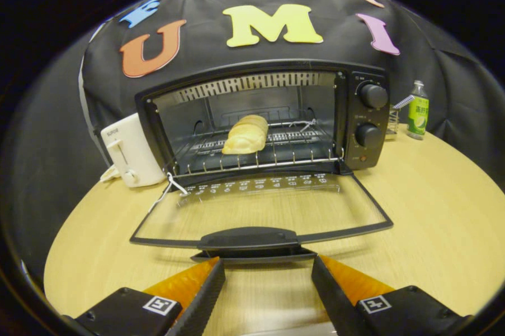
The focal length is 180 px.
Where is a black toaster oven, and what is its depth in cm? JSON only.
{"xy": [365, 118], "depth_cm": 18.6}
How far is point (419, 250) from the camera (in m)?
0.14
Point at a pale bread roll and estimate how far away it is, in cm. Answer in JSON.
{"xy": [245, 135], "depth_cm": 19.0}
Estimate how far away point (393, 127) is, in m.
0.34
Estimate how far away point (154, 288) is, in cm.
8.2
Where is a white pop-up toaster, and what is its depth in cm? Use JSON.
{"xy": [131, 150], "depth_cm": 23.6}
